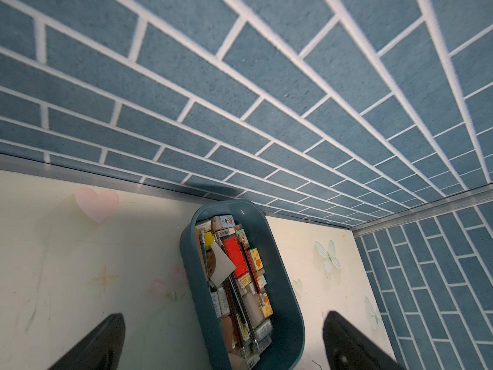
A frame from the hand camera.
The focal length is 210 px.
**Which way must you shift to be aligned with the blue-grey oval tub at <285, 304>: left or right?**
Pretty sure it's right.

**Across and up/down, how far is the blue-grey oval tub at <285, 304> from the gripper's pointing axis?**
Move the gripper 11.0 cm right and 23.1 cm down.

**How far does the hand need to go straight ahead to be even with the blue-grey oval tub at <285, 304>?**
It's 18.3 cm.

